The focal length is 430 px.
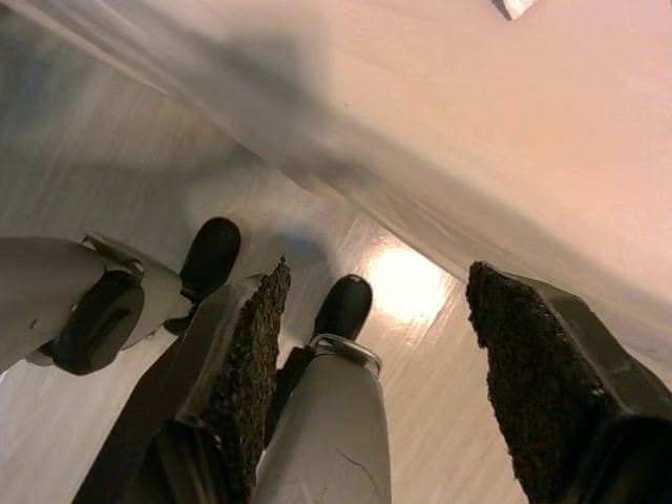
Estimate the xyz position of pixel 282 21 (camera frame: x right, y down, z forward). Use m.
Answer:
(-0.022, -0.101, 0.190)

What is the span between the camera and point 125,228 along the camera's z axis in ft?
2.157

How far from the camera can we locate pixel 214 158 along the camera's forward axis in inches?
25.68

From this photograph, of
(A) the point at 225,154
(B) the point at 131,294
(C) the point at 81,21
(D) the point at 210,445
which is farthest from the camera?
(A) the point at 225,154

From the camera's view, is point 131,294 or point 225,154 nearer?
point 131,294

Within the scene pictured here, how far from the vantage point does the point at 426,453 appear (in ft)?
2.135

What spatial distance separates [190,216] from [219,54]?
489mm

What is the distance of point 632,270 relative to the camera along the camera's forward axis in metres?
0.177

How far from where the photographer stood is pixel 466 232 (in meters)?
0.218

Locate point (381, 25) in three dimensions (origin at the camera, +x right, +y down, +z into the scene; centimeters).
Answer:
(2.1, -9.7, 18.5)

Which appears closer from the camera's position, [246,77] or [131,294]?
[246,77]

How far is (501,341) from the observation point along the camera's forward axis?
3.50 inches

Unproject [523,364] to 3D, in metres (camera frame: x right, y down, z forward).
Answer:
(0.035, 0.022, 0.078)

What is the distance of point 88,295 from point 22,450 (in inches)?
22.71

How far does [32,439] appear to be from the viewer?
689mm

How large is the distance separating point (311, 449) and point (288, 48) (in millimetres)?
174

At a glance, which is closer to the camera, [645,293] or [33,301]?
[645,293]

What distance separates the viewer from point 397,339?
65.5 cm

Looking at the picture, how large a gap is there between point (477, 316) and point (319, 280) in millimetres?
549

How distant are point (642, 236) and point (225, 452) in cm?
18.4

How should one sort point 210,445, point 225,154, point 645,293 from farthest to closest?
point 225,154, point 645,293, point 210,445

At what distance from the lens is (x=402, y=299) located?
0.656m

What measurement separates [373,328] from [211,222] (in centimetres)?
29.6
